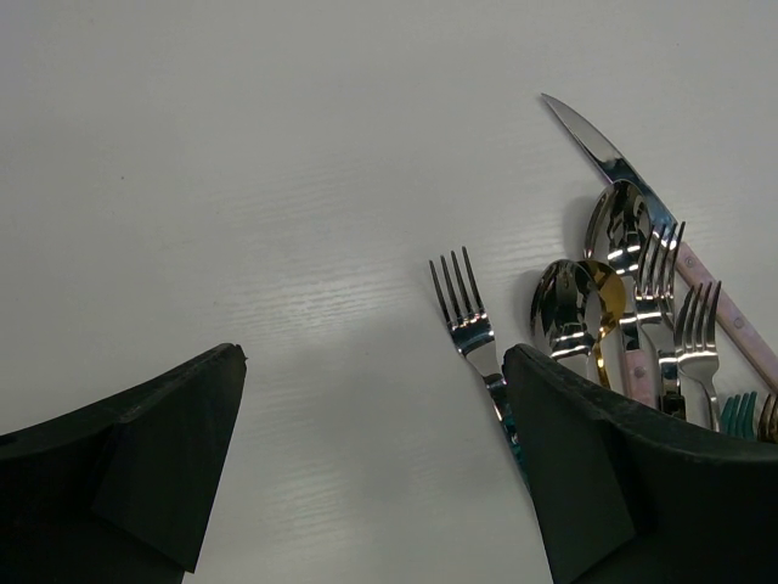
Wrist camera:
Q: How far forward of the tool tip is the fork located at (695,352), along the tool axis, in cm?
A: About 6.7 centimeters.
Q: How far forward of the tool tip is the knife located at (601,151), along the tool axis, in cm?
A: About 16.4 centimeters.
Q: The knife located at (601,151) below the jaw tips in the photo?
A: No.
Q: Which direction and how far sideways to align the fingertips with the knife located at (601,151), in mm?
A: Right by 131 millimeters.
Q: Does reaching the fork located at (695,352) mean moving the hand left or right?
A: Right.
